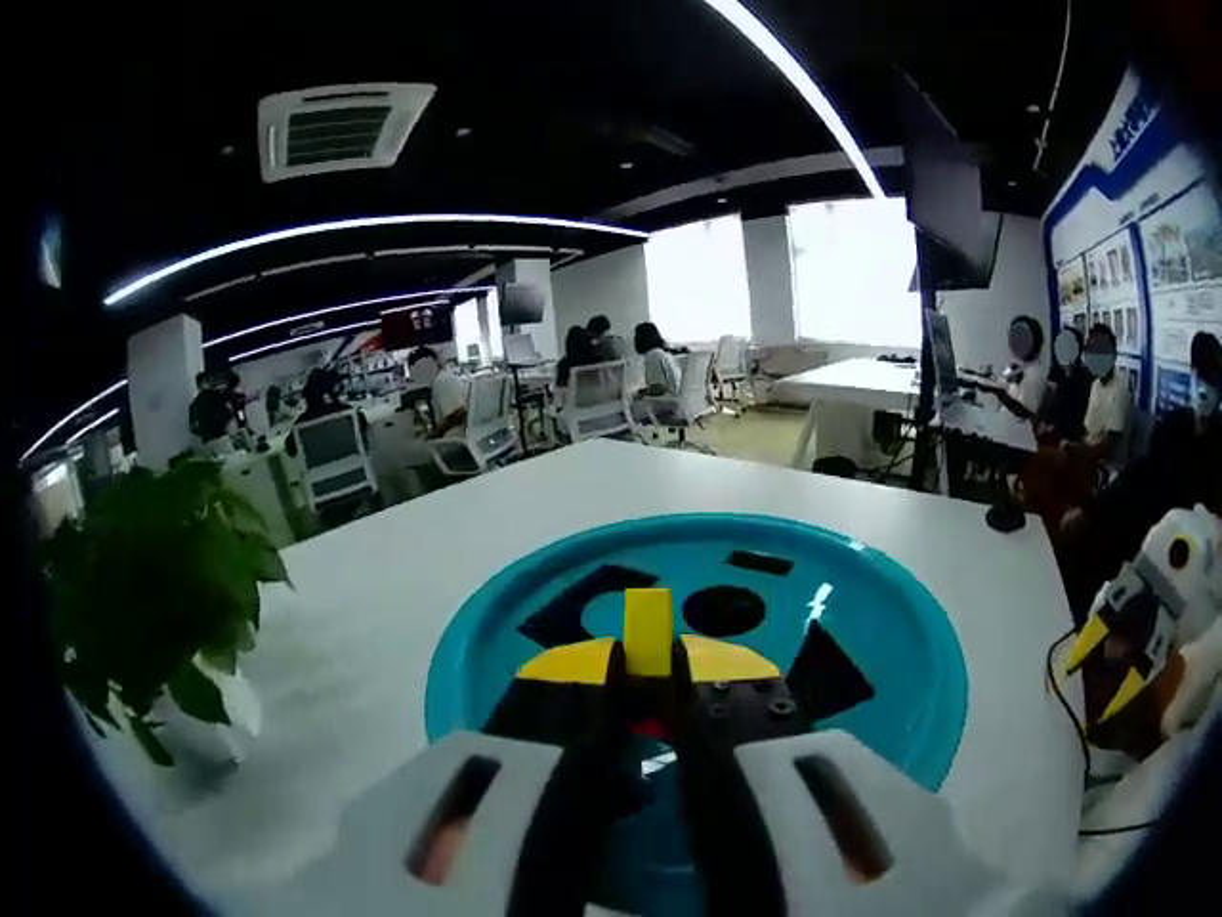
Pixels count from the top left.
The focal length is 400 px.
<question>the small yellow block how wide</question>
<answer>around 1.5 centimetres</answer>
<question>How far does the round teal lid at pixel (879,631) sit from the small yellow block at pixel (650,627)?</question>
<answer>around 9.0 centimetres</answer>
